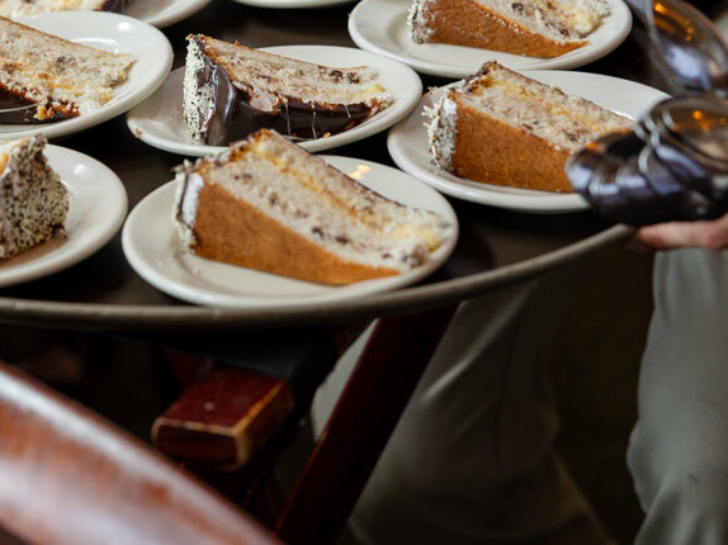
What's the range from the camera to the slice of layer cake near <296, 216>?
roughly 37.6 inches
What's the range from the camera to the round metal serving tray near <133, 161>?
roughly 41.7 inches
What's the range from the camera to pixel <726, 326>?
roughly 47.4 inches
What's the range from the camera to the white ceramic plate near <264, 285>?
roughly 36.9 inches
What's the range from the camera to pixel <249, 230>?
roughly 37.3 inches
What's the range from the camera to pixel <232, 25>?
roughly 48.3 inches
